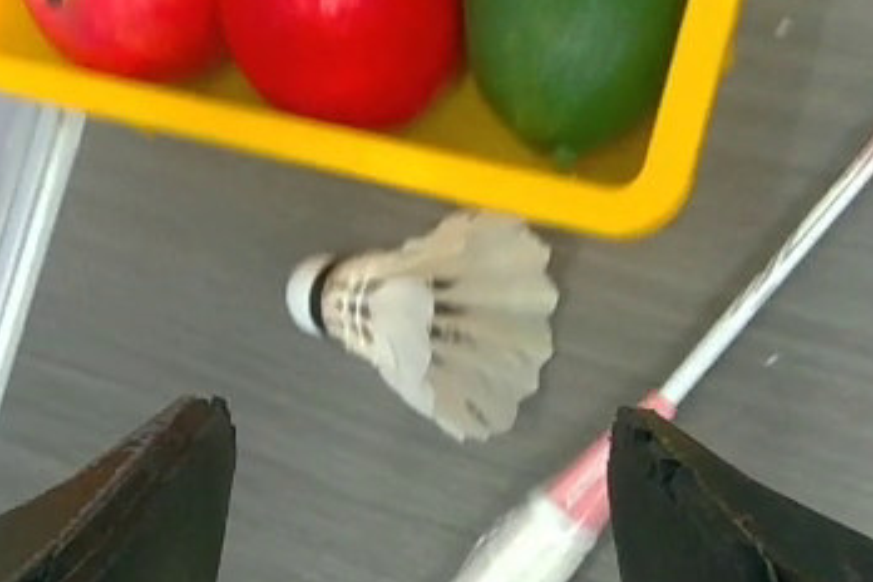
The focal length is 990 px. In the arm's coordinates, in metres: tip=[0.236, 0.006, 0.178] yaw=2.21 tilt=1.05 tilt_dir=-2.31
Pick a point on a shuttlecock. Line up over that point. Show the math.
Shuttlecock: pixel (450, 309)
Spot straight below the gripper: (590, 443)
Gap right in the picture ≈ -0.043 m
Gap up in the picture ≈ 0.043 m
Picture right, in the arm's axes = (cos(yaw), sin(yaw)) = (cos(2.21), sin(2.21)) = (-0.597, 0.803)
Picture up, in the arm's axes = (-sin(yaw), cos(yaw)) = (-0.803, -0.597)
Move = gap right × picture right + gap up × picture up = -0.043 × (-0.597, 0.803) + 0.043 × (-0.803, -0.597) = (-0.009, -0.060) m
Target = tip + move = (0.236, 0.006) + (-0.009, -0.060) = (0.227, -0.054) m
Distance to move = √((-0.009)² + (-0.060)²) = 0.061 m
Lined up already (within 0.02 m)? 0.061 ≥ 0.02, so no
